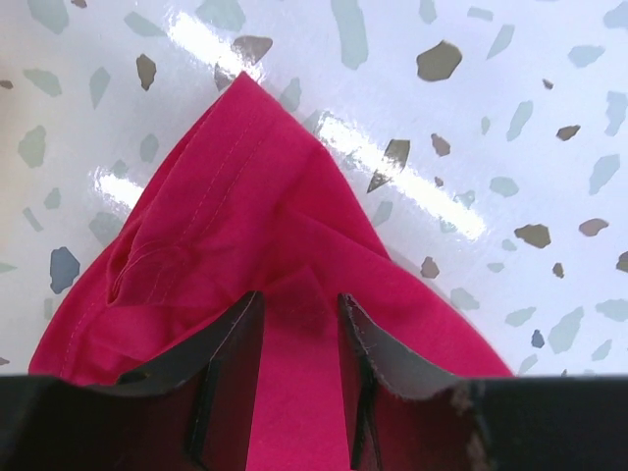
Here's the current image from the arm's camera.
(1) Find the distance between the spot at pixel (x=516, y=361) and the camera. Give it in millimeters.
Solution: 197 mm
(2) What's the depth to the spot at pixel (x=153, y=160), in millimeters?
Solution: 155 mm
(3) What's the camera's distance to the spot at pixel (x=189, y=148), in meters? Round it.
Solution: 0.13 m
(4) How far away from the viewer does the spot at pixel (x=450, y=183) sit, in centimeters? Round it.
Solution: 17 cm
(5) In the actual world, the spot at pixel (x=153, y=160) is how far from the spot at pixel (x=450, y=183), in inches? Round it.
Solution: 5 in
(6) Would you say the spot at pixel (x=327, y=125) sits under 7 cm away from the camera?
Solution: No
